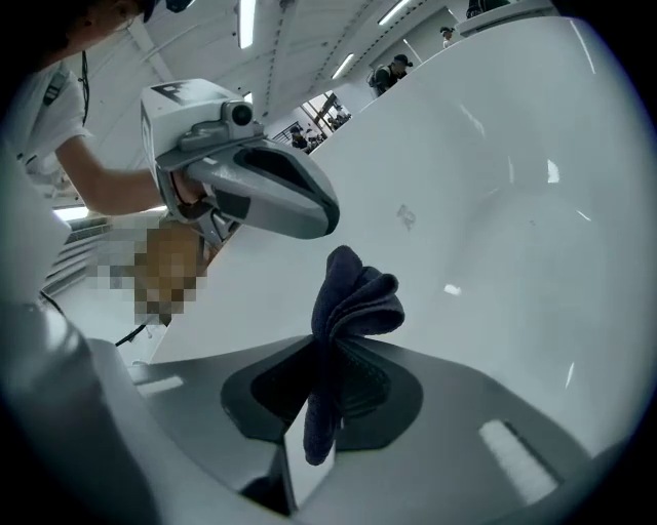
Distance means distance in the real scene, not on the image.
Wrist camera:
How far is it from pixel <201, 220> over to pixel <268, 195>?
0.121 meters

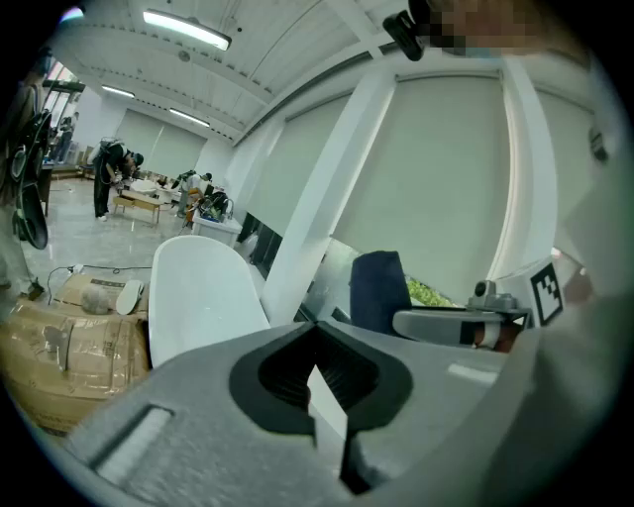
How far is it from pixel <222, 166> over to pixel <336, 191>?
5.001 meters

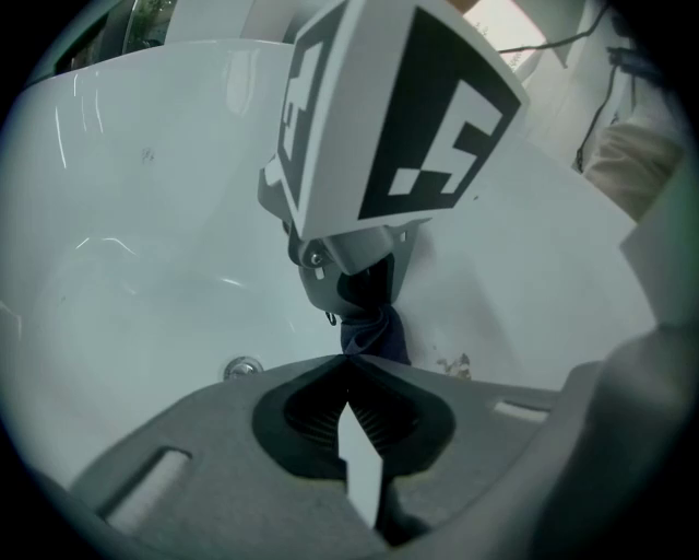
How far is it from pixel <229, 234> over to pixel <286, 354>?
0.237 meters

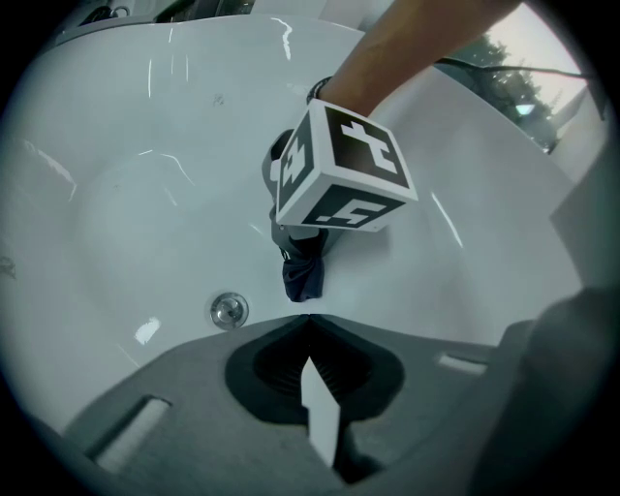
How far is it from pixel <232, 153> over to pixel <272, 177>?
0.233 meters

